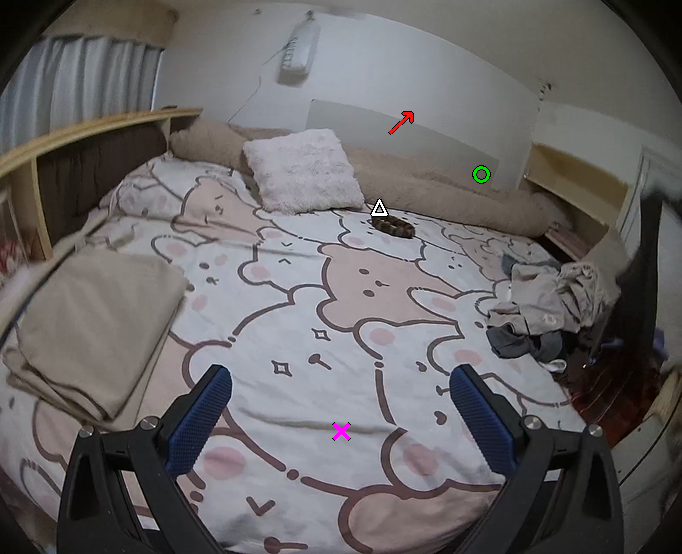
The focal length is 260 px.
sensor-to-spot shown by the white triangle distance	40.9 inches
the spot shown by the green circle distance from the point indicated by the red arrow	22.7 inches
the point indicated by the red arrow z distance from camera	42.8 inches
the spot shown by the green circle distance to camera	51.4 inches
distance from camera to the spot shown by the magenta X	11.5 inches
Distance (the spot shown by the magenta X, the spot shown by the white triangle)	36.5 inches
